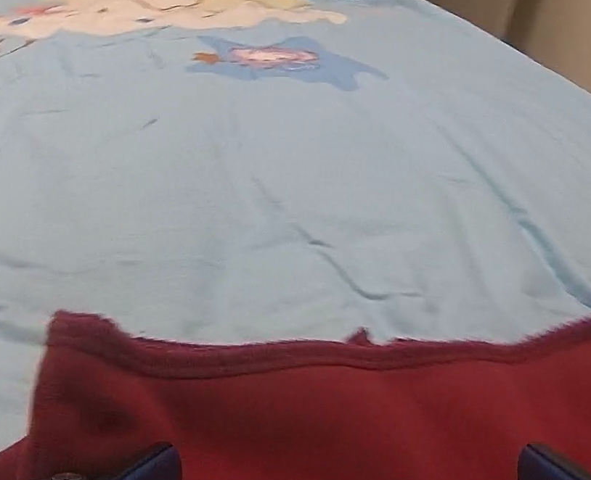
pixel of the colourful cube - no colourful cube in this image
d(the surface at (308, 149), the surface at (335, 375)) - 27 centimetres
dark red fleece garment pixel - (417, 456)
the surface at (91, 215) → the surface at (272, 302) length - 13 centimetres
